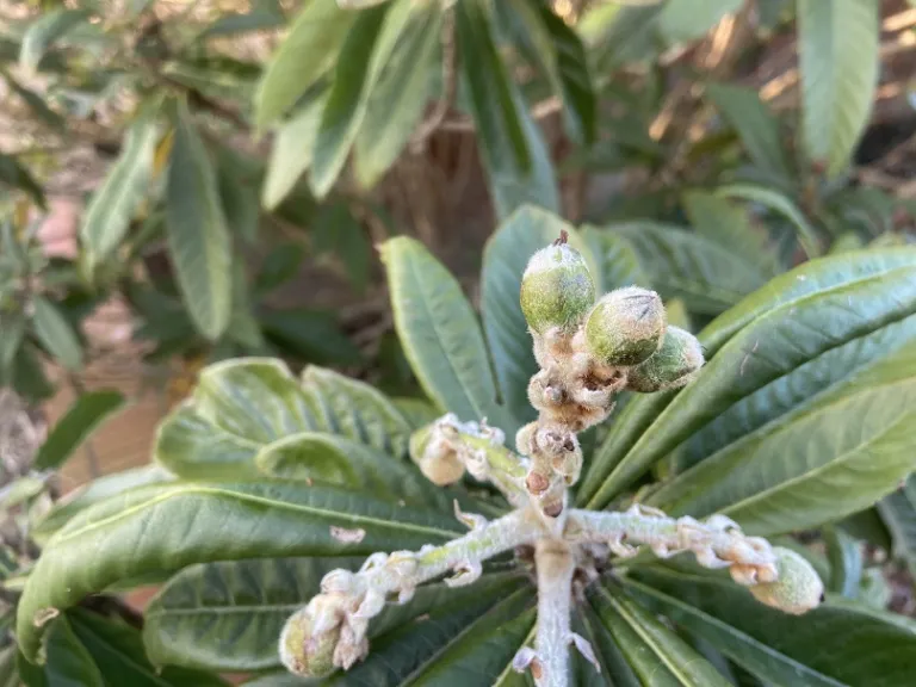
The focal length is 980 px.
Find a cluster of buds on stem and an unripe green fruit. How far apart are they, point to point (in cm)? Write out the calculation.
Cluster of buds on stem: pixel (589, 361), depth: about 18.8 cm
Unripe green fruit: pixel (556, 289), depth: about 18.8 cm
Gap in the image plane: about 1.5 cm
Depth gap = 18.8 - 18.8 = 0.0 cm
Total distance = sqrt(gap in the image plane^2 + depth gap^2) = sqrt(1.5^2 + 0.0^2) = 1.5 cm
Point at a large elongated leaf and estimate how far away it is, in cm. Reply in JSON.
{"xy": [210, 537], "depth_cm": 23.7}
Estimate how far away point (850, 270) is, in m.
0.257
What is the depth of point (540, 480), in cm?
22.2
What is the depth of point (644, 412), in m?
0.274
